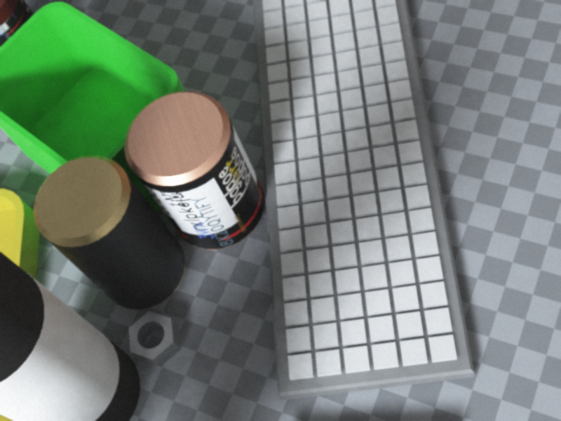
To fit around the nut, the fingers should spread 36 mm.
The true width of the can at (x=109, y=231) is 64 mm.
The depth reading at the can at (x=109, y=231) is 510 mm.
